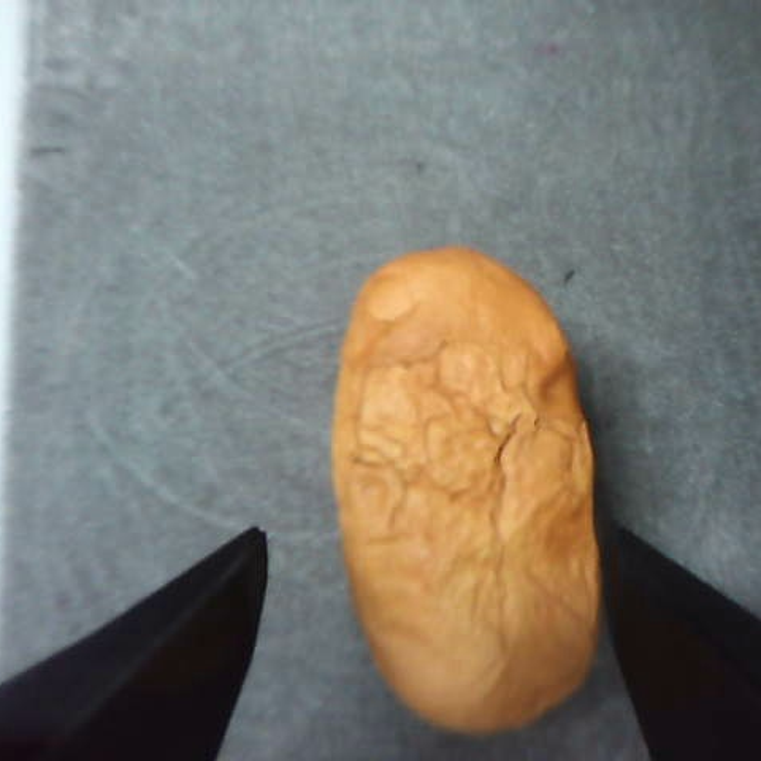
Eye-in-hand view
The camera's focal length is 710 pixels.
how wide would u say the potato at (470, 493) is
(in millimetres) ~46 millimetres
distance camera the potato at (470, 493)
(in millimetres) ~122 millimetres
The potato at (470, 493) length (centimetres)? ~8.6 centimetres
